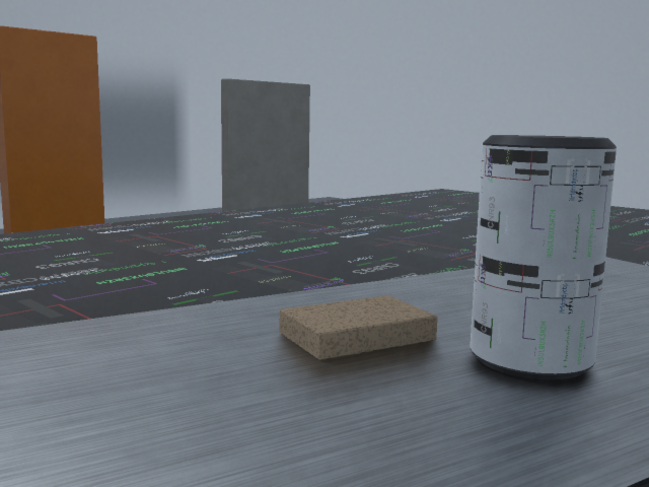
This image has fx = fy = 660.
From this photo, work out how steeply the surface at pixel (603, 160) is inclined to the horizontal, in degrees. approximately 90°
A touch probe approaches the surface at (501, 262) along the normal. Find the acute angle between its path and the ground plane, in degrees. approximately 0°
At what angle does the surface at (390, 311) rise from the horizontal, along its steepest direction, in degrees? approximately 0°
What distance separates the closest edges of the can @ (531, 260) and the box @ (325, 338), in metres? approximately 0.023 m
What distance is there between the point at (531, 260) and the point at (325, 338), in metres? approximately 0.115 m
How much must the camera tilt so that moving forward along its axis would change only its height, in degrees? approximately 79°
